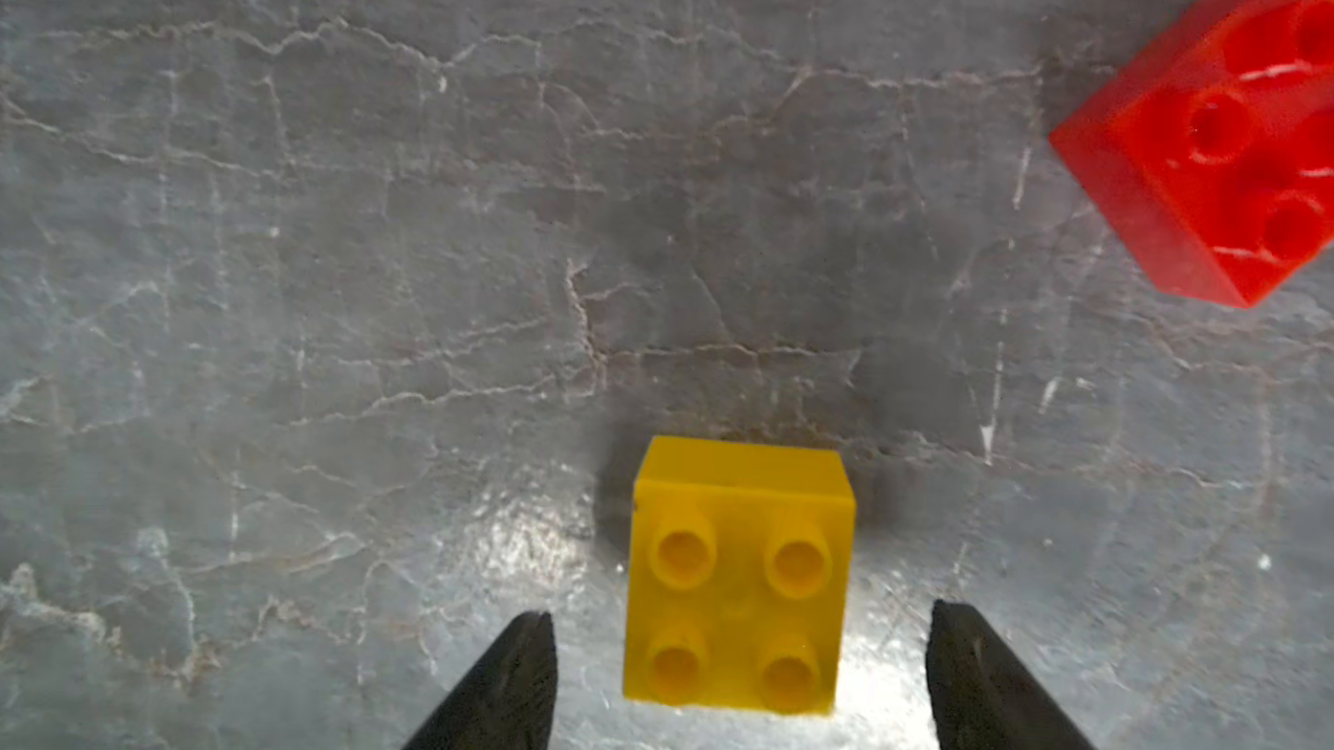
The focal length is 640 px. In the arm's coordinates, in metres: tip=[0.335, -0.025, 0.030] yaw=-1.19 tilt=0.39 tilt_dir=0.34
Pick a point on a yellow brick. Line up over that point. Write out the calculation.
Yellow brick: pixel (740, 544)
Going straight down, the gripper lands at: (743, 654)
Offset right in the image ≈ -0.001 m
Offset up in the image ≈ 0.017 m
Image right, in the arm's axes = (cos(yaw), sin(yaw)) = (cos(-1.19), sin(-1.19)) = (0.372, -0.928)
Image up, in the arm's axes = (-sin(yaw), cos(yaw)) = (0.928, 0.372)
Move = offset right × image right + offset up × image up = -0.001 × (0.372, -0.928) + 0.017 × (0.928, 0.372) = (0.015, 0.007) m
New position = tip + move = (0.335, -0.025) + (0.015, 0.007) = (0.350, -0.018) m
Distance to move = √(0.015² + 0.007²) = 0.017 m
Already lined up (within 0.02 m)? 0.017 < 0.02, so yes
